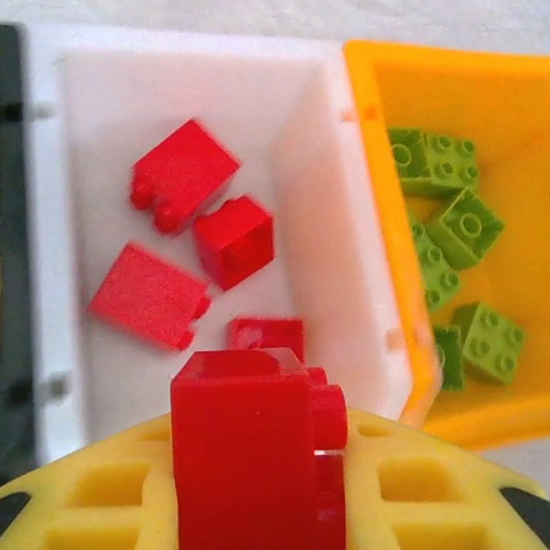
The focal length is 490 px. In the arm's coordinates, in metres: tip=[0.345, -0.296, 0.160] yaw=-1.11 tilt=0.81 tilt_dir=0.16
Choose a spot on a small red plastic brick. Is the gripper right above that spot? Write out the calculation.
Small red plastic brick: pixel (246, 450)
Spot straight below the gripper: (169, 421)
Offset right in the picture ~ -0.013 m (measured parallel to the ground, though from here the point appears right of the landing spot)
Offset up in the picture ~ 0.000 m
Picture right, in the arm's axes = (cos(yaw), sin(yaw)) = (cos(-1.11), sin(-1.11)) = (0.445, -0.896)
Picture up, in the arm's axes = (-sin(yaw), cos(yaw)) = (0.896, 0.445)
Move = offset right * picture right + offset up * picture up = -0.013 * (0.445, -0.896) + 0.000 * (0.896, 0.445) = (-0.006, 0.012) m
Goal = tip + move = (0.345, -0.296) + (-0.006, 0.012) = (0.339, -0.284) m
Distance to move = sqrt((-0.006)**2 + 0.012**2) = 0.013 m
Lined up (within 0.02 m)? 0.013 < 0.02, so yes
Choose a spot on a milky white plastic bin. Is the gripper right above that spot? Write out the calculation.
Milky white plastic bin: pixel (309, 138)
Spot straight below the gripper: (169, 421)
Offset right in the picture ~ 0.047 m
Offset up in the picture ~ 0.117 m
Picture right, in the arm's axes = (cos(yaw), sin(yaw)) = (cos(-1.11), sin(-1.11)) = (0.445, -0.896)
Picture up, in the arm's axes = (-sin(yaw), cos(yaw)) = (0.896, 0.445)
Move = offset right * picture right + offset up * picture up = 0.047 * (0.445, -0.896) + 0.117 * (0.896, 0.445) = (0.126, 0.010) m
Goal = tip + move = (0.345, -0.296) + (0.126, 0.010) = (0.471, -0.286) m
Distance to move = sqrt(0.126**2 + 0.010**2) = 0.126 m
Lined up (within 0.02 m)? 0.126 >= 0.02, so no
